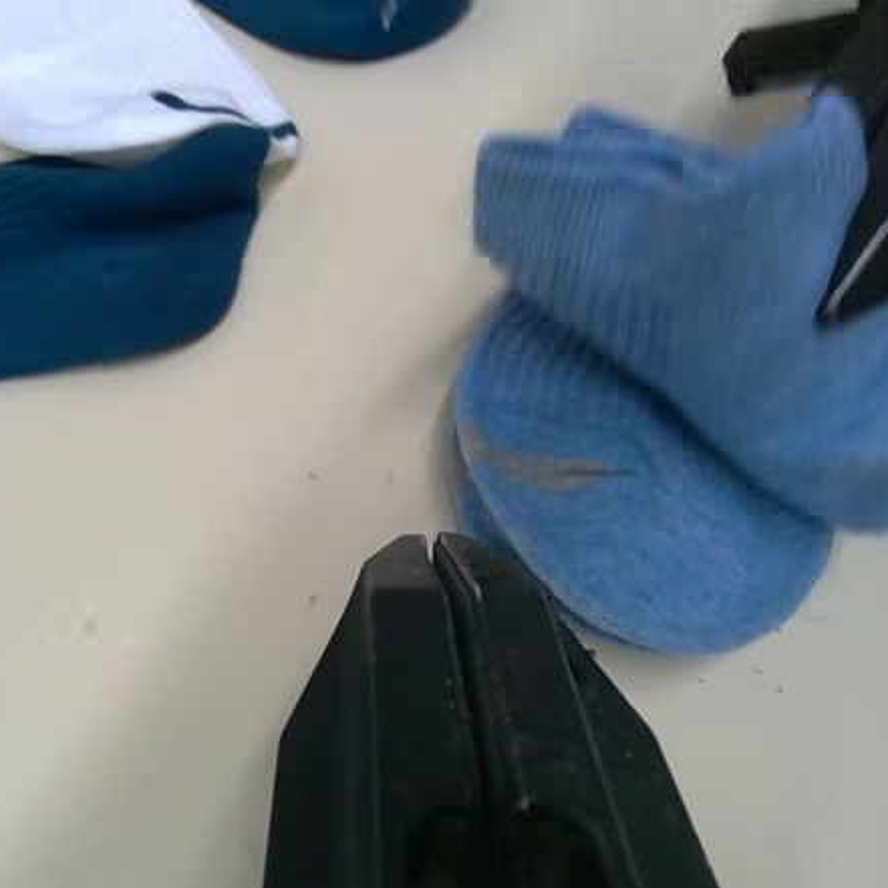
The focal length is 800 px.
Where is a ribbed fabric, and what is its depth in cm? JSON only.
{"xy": [81, 79], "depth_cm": 24.1}
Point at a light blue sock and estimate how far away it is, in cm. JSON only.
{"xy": [645, 532], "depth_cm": 14.4}
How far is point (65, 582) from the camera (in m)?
0.16
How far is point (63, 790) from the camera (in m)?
0.14
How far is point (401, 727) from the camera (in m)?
0.06
